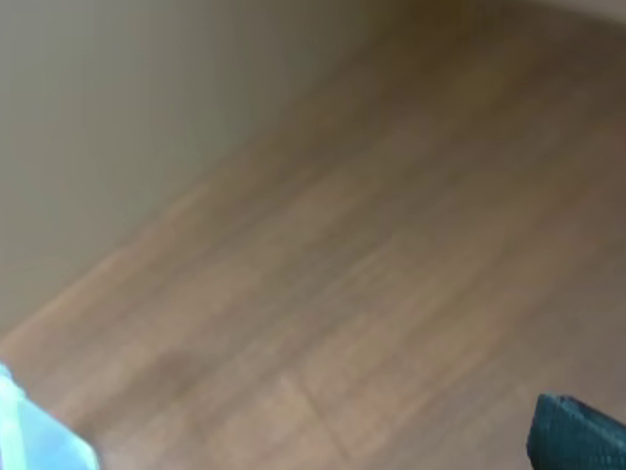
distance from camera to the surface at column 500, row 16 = 66.6 cm.
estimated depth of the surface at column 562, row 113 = 54.8 cm.
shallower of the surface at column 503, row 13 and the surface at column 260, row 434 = The surface at column 260, row 434.
